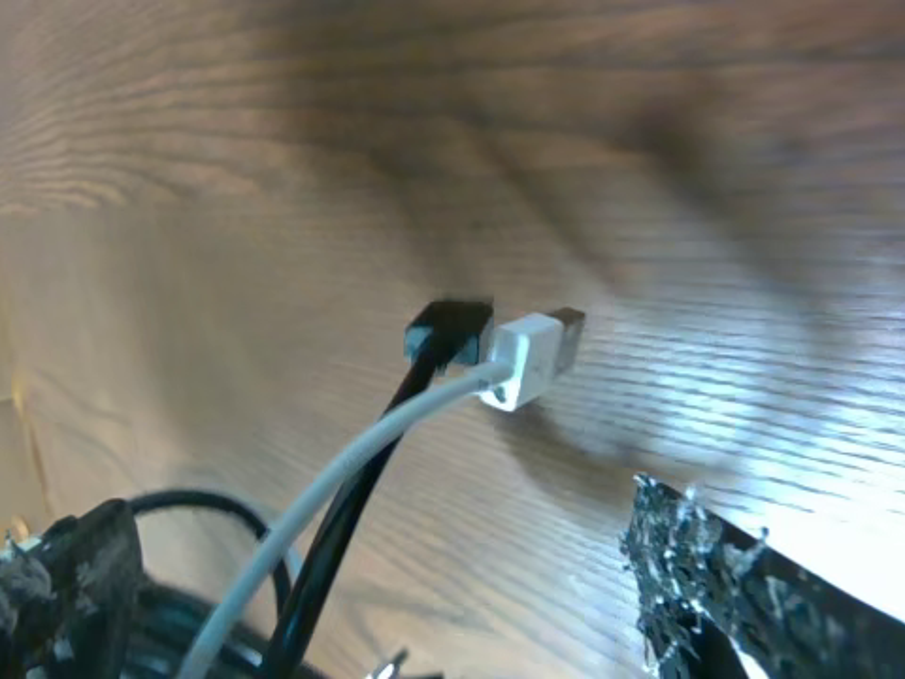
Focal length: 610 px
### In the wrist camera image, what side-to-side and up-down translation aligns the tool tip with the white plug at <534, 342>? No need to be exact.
43 mm right and 4 mm up, roughly.

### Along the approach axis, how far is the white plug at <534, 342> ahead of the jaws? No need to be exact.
I'd say 72 mm.

